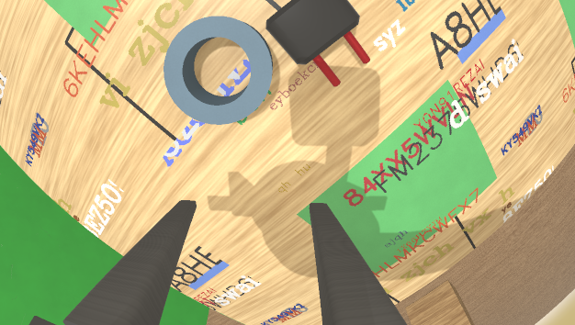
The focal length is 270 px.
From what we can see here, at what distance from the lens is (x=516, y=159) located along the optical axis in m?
0.164

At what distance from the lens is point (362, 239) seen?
0.189 metres

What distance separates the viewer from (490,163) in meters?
0.165

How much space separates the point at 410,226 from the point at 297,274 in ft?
0.313

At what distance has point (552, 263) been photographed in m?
1.351

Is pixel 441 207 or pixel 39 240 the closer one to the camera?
pixel 441 207

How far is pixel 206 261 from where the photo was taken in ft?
0.637

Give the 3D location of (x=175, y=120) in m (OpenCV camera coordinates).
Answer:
(-0.063, -0.024, 0.143)

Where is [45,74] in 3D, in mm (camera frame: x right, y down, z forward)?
(-159, -58, 122)

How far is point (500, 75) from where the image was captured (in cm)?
13.5

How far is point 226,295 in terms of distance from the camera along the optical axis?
21.5cm

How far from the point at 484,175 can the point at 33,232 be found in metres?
0.627

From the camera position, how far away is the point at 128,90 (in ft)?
0.437

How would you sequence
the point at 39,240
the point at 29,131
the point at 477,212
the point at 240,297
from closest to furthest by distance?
the point at 29,131 → the point at 477,212 → the point at 240,297 → the point at 39,240

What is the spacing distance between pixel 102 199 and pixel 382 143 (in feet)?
0.646

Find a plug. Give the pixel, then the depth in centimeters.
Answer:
(316, 26), 10.6 centimeters

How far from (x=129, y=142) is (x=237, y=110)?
3.10 inches

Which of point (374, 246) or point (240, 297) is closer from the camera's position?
point (374, 246)
